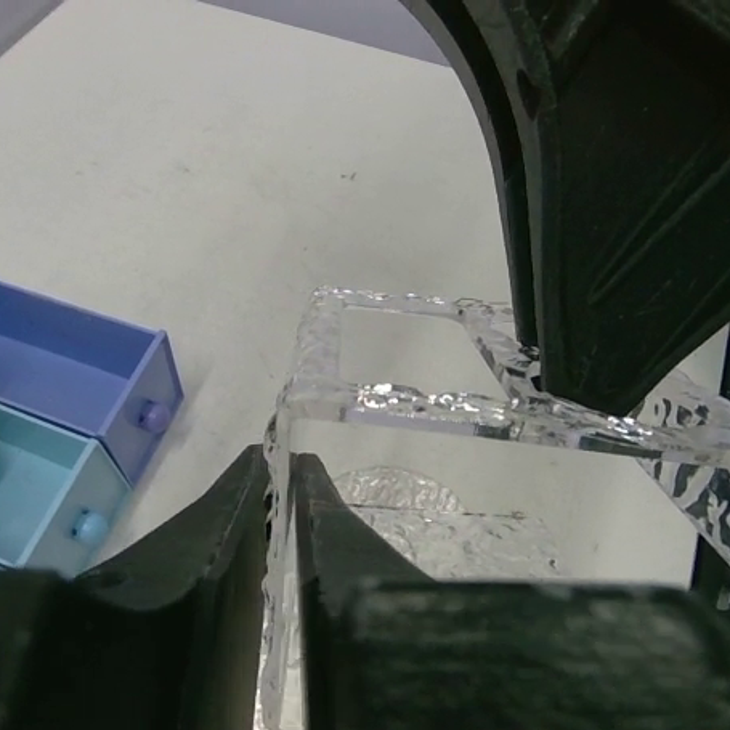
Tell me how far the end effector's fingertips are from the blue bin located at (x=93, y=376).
about 31.9 cm
